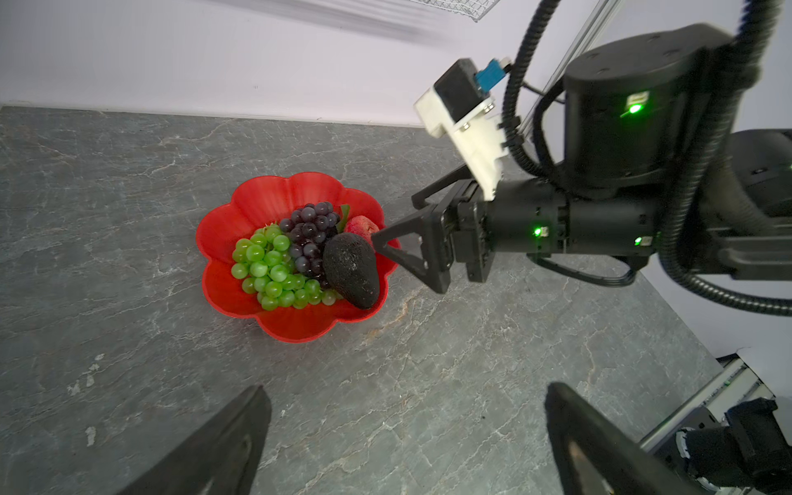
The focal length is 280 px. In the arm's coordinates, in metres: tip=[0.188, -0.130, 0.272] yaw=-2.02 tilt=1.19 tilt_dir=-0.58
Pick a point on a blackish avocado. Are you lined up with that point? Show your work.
Blackish avocado: pixel (351, 270)
Where the gripper would land if lowered straight down: (322, 466)
Gap right in the picture ≈ -0.003 m
Gap up in the picture ≈ 0.163 m
Picture right, in the arm's axes = (cos(yaw), sin(yaw)) = (cos(-2.02), sin(-2.02)) = (-0.434, -0.901)
Picture up, in the arm's axes = (-sin(yaw), cos(yaw)) = (0.901, -0.434)
Move = gap right × picture right + gap up × picture up = -0.003 × (-0.434, -0.901) + 0.163 × (0.901, -0.434) = (0.148, -0.068) m
Target = tip + move = (0.188, -0.130) + (0.148, -0.068) = (0.336, -0.198) m
Distance to move = √(0.148² + (-0.068)²) = 0.163 m
Lined up (within 0.02 m)? 0.163 ≥ 0.02, so no
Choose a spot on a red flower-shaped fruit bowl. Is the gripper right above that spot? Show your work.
Red flower-shaped fruit bowl: pixel (265, 193)
Where the gripper would land if lowered straight down: (322, 466)
Gap right in the picture ≈ -0.136 m
Gap up in the picture ≈ 0.304 m
Picture right, in the arm's axes = (cos(yaw), sin(yaw)) = (cos(-2.02), sin(-2.02)) = (-0.434, -0.901)
Picture up, in the arm's axes = (-sin(yaw), cos(yaw)) = (0.901, -0.434)
Move = gap right × picture right + gap up × picture up = -0.136 × (-0.434, -0.901) + 0.304 × (0.901, -0.434) = (0.333, -0.009) m
Target = tip + move = (0.188, -0.130) + (0.333, -0.009) = (0.521, -0.139) m
Distance to move = √(0.333² + (-0.009)²) = 0.333 m
Lined up (within 0.02 m)? 0.333 ≥ 0.02, so no
